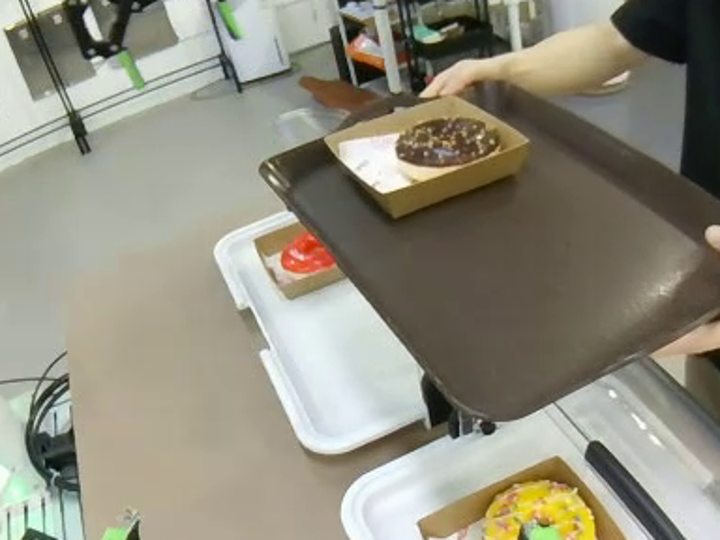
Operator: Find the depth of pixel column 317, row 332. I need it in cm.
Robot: 80.4 cm.
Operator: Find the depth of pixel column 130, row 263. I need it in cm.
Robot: 102.7 cm.
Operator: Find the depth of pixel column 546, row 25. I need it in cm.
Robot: 329.1 cm.
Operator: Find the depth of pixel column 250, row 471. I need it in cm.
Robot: 66.3 cm.
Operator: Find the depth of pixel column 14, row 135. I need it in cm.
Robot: 363.3 cm.
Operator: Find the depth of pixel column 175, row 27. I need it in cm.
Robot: 381.4 cm.
